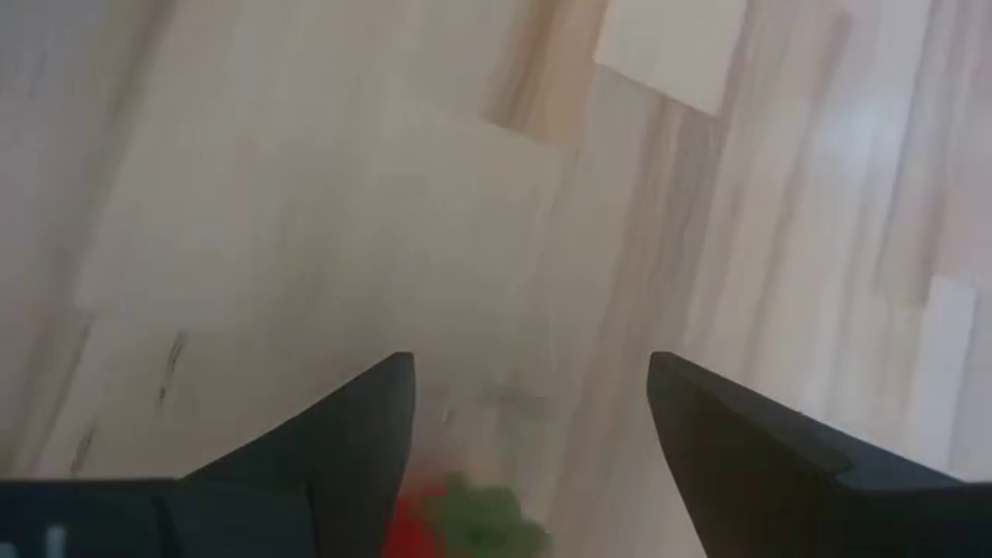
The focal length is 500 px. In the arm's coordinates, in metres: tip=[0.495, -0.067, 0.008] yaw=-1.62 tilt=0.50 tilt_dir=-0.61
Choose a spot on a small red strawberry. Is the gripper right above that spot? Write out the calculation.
Small red strawberry: at (447, 521)
Going straight down, the gripper lands at: (517, 360)
Offset right in the image ~ -0.016 m
Offset up in the image ~ -0.038 m
Image right, in the arm's axes = (cos(yaw), sin(yaw)) = (cos(-1.62), sin(-1.62)) = (-0.049, -0.999)
Image up, in the arm's axes = (-sin(yaw), cos(yaw)) = (0.999, -0.049)
Move = offset right * image right + offset up * image up = -0.016 * (-0.049, -0.999) + (-0.038) * (0.999, -0.049) = (-0.037, 0.018) m
Goal = tip + move = (0.495, -0.067) + (-0.037, 0.018) = (0.458, -0.049) m
Distance to move = sqrt((-0.037)**2 + 0.018**2) = 0.041 m
Lined up (within 0.02 m)? 0.041 >= 0.02, so no
